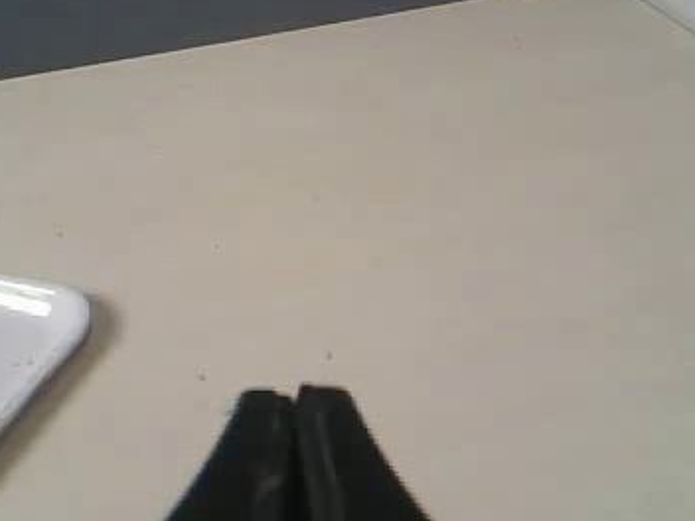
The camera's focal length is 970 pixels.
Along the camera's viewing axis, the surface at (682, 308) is 16.0 inches out.
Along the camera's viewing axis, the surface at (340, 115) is 22.4 inches out.
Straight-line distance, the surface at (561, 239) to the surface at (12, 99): 14.7 inches.
